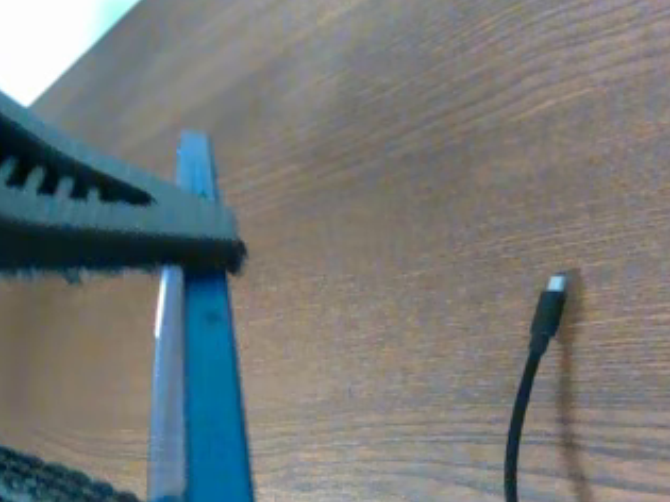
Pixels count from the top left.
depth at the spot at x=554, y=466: 27.7 cm
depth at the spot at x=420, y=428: 32.4 cm
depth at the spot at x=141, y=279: 54.0 cm
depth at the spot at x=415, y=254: 35.0 cm
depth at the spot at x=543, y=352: 29.0 cm
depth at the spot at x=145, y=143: 58.3 cm
